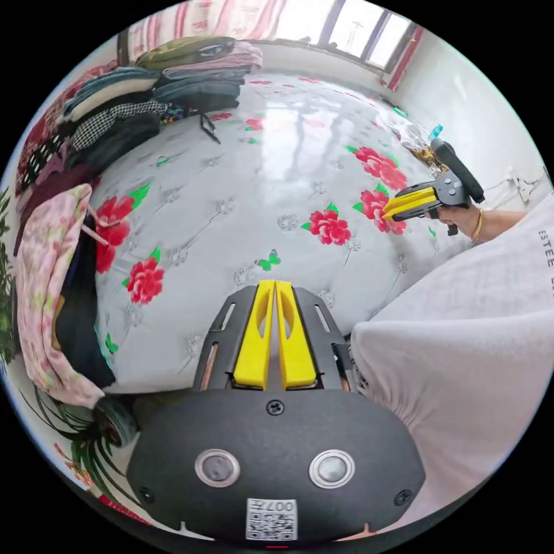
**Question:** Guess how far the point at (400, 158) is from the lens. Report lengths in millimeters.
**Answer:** It's 453 millimeters away.

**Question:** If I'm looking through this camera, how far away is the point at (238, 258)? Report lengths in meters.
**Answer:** It's about 0.260 meters away.

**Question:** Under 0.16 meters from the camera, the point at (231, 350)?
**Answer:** yes

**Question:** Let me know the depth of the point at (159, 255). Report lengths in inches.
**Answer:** I'd say 9.6 inches.

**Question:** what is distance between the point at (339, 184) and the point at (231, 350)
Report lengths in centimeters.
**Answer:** 41.4 centimeters

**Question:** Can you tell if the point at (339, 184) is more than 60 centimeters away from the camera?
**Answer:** no

